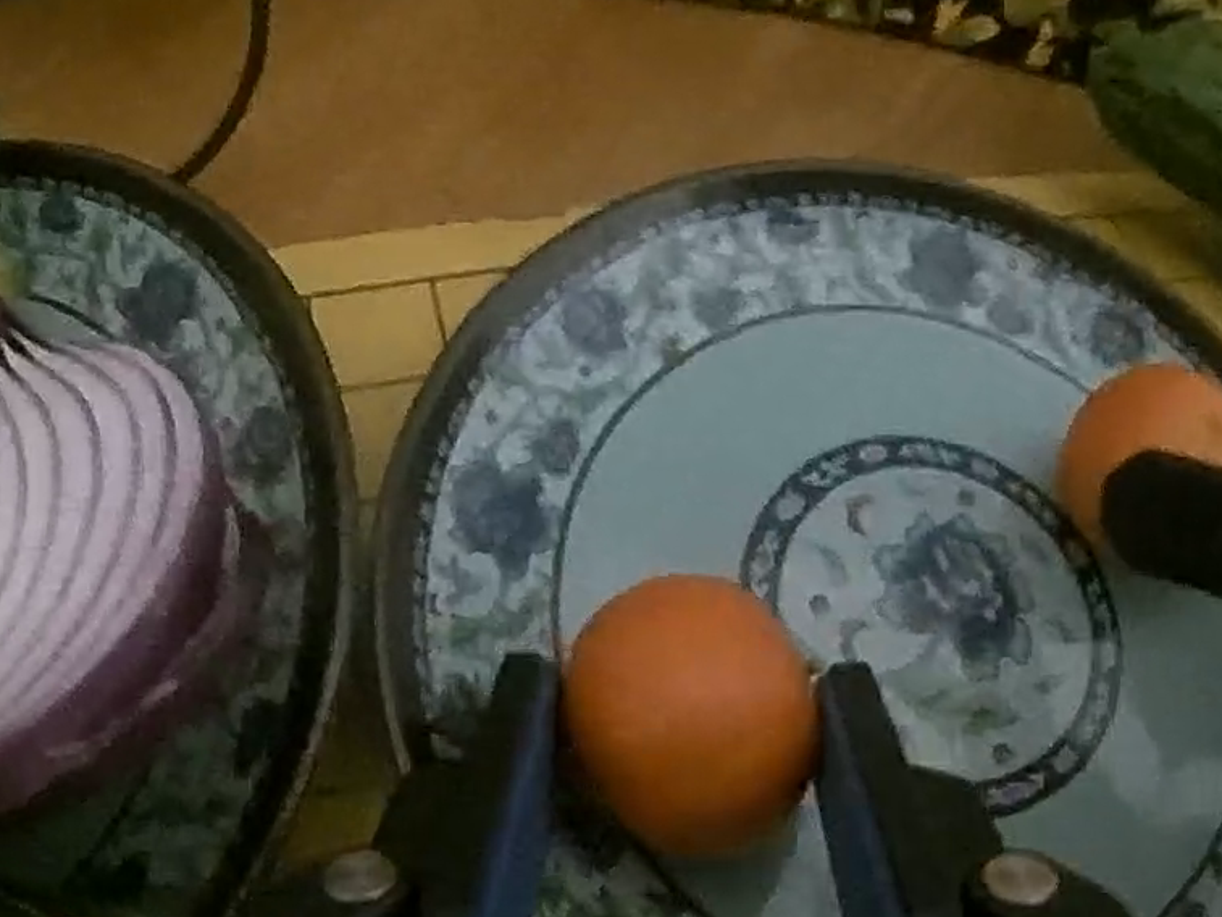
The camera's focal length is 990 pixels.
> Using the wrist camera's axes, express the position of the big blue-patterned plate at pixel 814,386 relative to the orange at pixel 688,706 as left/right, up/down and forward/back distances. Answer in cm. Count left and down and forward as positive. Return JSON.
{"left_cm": -2.3, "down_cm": -3.9, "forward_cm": 6.8}
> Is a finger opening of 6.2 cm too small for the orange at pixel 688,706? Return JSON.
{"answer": false}
